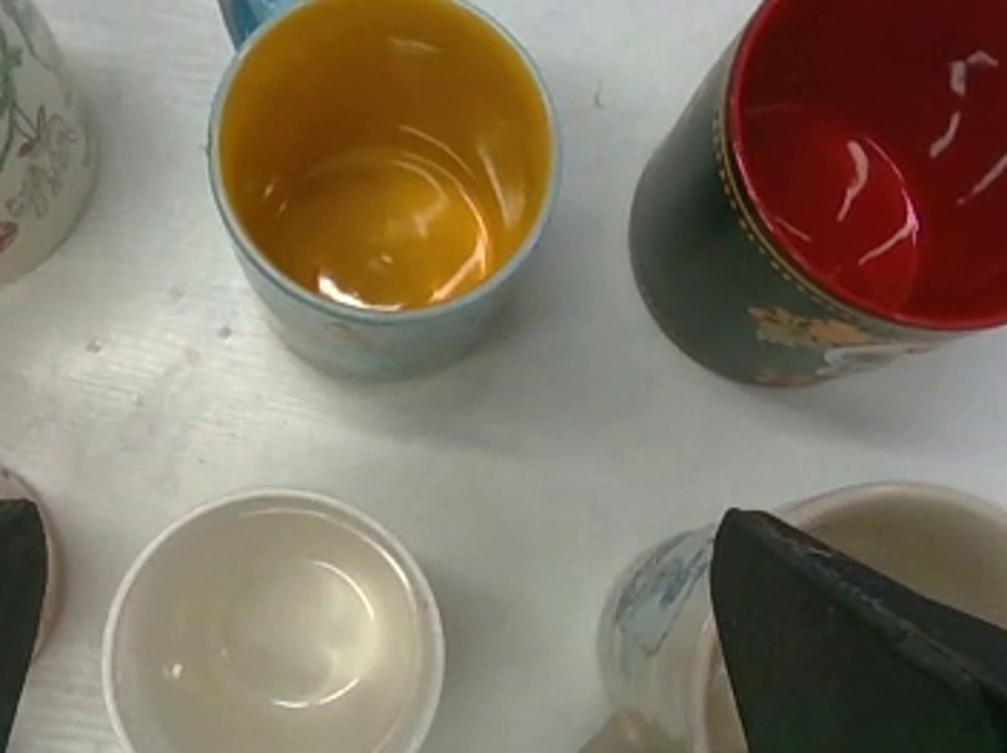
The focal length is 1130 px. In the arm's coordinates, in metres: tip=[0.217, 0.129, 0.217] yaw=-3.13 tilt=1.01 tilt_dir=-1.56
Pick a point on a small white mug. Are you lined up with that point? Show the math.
Small white mug: at (272, 660)
Going straight down, the gripper lands at: (379, 542)
Offset right in the picture ≈ -0.033 m
Offset up in the picture ≈ -0.037 m
Picture right, in the arm's axes = (cos(yaw), sin(yaw)) = (cos(-3.13), sin(-3.13)) = (-1.000, -0.012)
Picture up, in the arm's axes = (-sin(yaw), cos(yaw)) = (0.012, -1.000)
Move = offset right * picture right + offset up * picture up = -0.033 * (-1.000, -0.012) + (-0.037) * (0.012, -1.000) = (0.033, 0.037) m
Target = tip + move = (0.217, 0.129) + (0.033, 0.037) = (0.250, 0.166) m
Distance to move = sqrt(0.033^2 + 0.037^2) = 0.050 m
Lined up (within 0.02 m)? 0.050 >= 0.02, so no
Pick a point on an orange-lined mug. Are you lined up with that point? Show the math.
Orange-lined mug: at (375, 169)
Going straight down, the gripper lands at: (379, 542)
Offset right in the picture ≈ -0.003 m
Offset up in the picture ≈ 0.122 m
Picture right, in the arm's axes = (cos(yaw), sin(yaw)) = (cos(-3.13), sin(-3.13)) = (-1.000, -0.012)
Picture up, in the arm's axes = (-sin(yaw), cos(yaw)) = (0.012, -1.000)
Move = offset right * picture right + offset up * picture up = -0.003 * (-1.000, -0.012) + 0.122 * (0.012, -1.000) = (0.004, -0.122) m
Target = tip + move = (0.217, 0.129) + (0.004, -0.122) = (0.221, 0.007) m
Distance to move = sqrt(0.004^2 + (-0.122)^2) = 0.122 m
Lined up (within 0.02 m)? 0.122 >= 0.02, so no
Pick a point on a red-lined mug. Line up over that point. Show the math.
Red-lined mug: at (931, 141)
Going straight down, the gripper lands at: (379, 542)
Offset right in the picture ≈ 0.169 m
Offset up in the picture ≈ 0.125 m
Picture right, in the arm's axes = (cos(yaw), sin(yaw)) = (cos(-3.13), sin(-3.13)) = (-1.000, -0.012)
Picture up, in the arm's axes = (-sin(yaw), cos(yaw)) = (0.012, -1.000)
Move = offset right * picture right + offset up * picture up = 0.169 * (-1.000, -0.012) + 0.125 * (0.012, -1.000) = (-0.168, -0.127) m
Target = tip + move = (0.217, 0.129) + (-0.168, -0.127) = (0.049, 0.002) m
Distance to move = sqrt((-0.168)^2 + (-0.127)^2) = 0.211 m
Lined up before the move (within 0.02 m)? 0.211 >= 0.02, so no
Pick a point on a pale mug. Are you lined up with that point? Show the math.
Pale mug: at (971, 549)
Going straight down, the gripper lands at: (379, 542)
Offset right in the picture ≈ 0.132 m
Offset up in the picture ≈ -0.001 m
Picture right, in the arm's axes = (cos(yaw), sin(yaw)) = (cos(-3.13), sin(-3.13)) = (-1.000, -0.012)
Picture up, in the arm's axes = (-sin(yaw), cos(yaw)) = (0.012, -1.000)
Move = offset right * picture right + offset up * picture up = 0.132 * (-1.000, -0.012) + (-0.001) * (0.012, -1.000) = (-0.132, -0.001) m
Target = tip + move = (0.217, 0.129) + (-0.132, -0.001) = (0.085, 0.128) m
Distance to move = sqrt((-0.132)^2 + (-0.001)^2) = 0.132 m
Lined up (within 0.02 m)? 0.132 >= 0.02, so no
